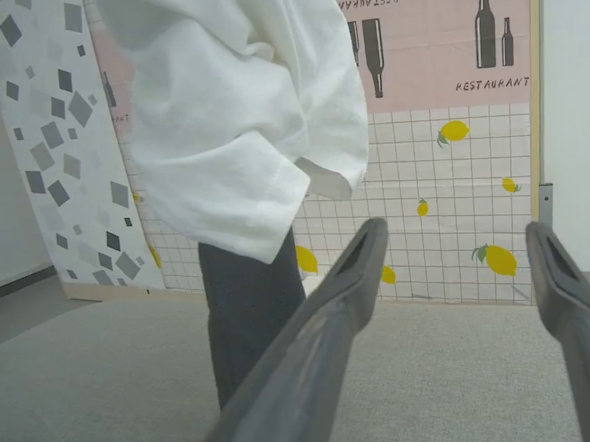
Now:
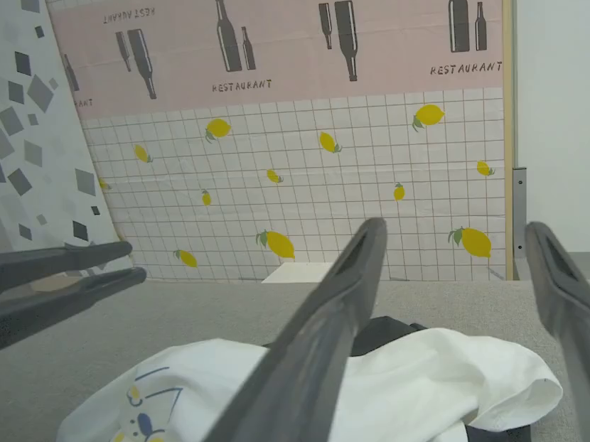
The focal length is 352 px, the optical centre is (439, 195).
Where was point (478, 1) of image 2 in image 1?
[505, 17]
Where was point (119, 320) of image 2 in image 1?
[148, 337]
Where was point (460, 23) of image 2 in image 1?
[487, 39]
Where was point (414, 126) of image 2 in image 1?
[439, 142]
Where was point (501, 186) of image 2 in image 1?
[527, 203]
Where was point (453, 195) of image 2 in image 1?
[478, 211]
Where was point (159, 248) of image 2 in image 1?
[187, 259]
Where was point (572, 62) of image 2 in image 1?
out of view
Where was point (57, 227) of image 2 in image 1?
[92, 237]
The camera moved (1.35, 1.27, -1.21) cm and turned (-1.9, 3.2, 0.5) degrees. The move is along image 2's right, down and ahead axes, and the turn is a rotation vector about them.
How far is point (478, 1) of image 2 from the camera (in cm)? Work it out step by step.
In image 1: (505, 17)
Lens distortion: small
Corrected for the turn = (505, 17) rotated by (1.9, -3.2, -0.5) degrees = (484, 3)
Disparity in x = 484 - 478 = 6 px, too small to triangulate
Depth ≈ 83.8 cm
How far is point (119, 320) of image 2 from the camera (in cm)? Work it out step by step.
In image 1: (148, 337)
Lens distortion: too large to triangulate
Depth ≈ 46.0 cm
